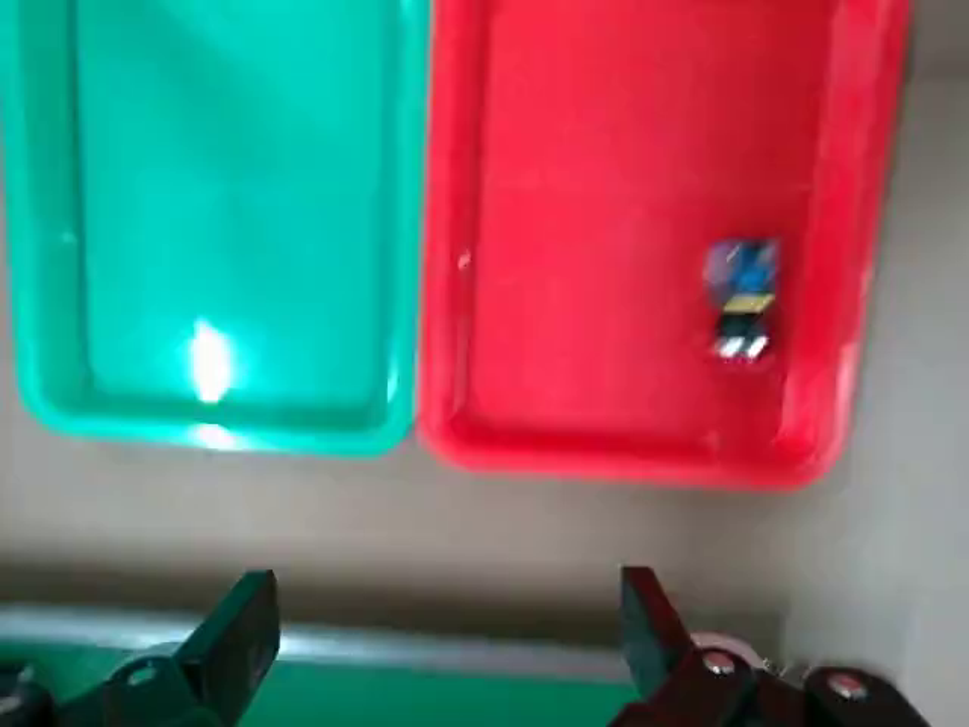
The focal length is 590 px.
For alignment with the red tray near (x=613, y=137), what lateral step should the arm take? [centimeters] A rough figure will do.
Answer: Right by 9 centimeters
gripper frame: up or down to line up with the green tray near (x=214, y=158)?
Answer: Up
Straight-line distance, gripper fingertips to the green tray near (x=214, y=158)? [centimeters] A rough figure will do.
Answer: 34 centimeters
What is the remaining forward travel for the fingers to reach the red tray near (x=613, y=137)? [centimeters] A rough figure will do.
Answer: 23 centimeters
